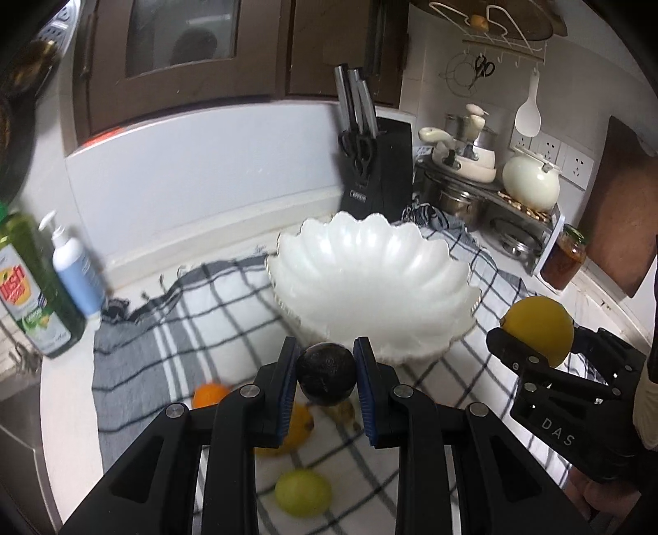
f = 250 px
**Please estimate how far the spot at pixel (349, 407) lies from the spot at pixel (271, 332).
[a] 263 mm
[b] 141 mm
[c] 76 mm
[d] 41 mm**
b

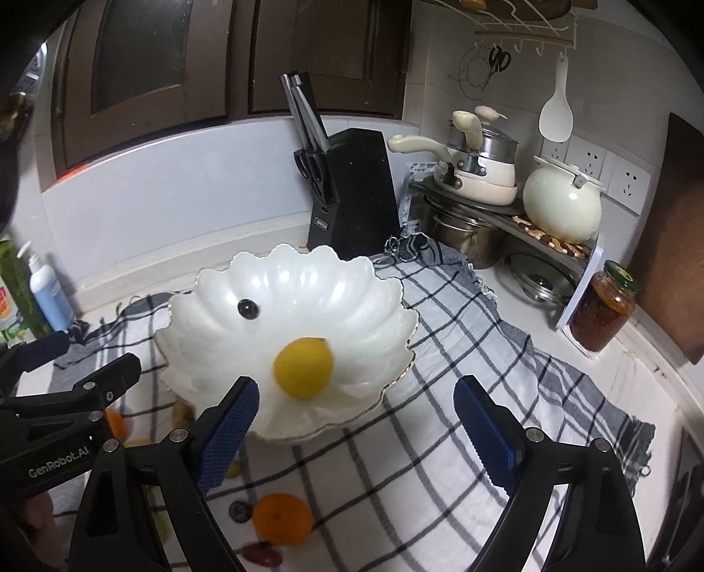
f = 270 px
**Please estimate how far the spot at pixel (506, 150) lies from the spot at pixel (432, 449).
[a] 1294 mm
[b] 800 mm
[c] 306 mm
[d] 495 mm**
d

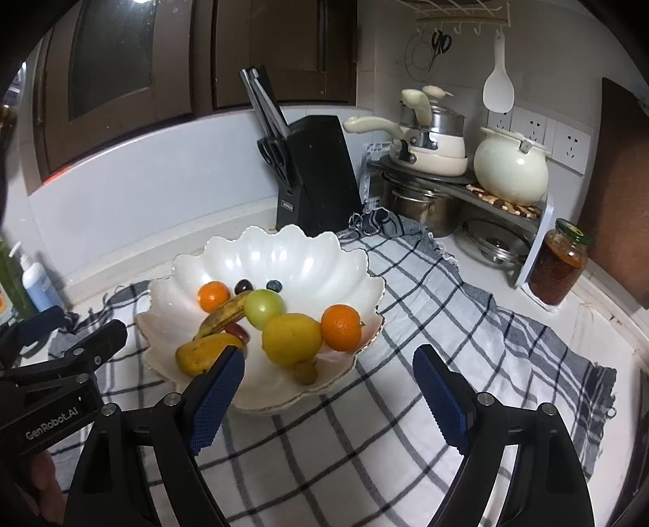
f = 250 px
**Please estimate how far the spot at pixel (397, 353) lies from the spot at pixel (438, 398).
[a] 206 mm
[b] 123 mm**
a

